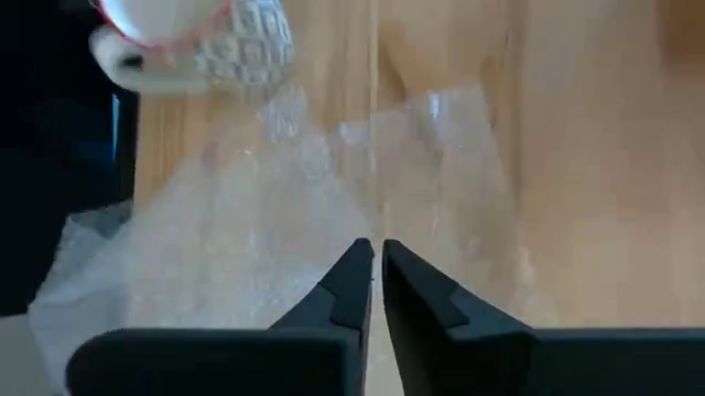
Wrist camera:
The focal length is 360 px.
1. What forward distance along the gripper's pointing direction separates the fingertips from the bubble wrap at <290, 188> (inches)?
4.4in
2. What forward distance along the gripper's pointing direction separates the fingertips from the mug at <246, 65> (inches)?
5.5in
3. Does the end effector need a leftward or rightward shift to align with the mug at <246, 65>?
Left
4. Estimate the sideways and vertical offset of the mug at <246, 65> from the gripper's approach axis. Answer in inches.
Left by 3.0in and up by 2.2in
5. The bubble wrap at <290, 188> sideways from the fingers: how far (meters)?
Left by 0.049m
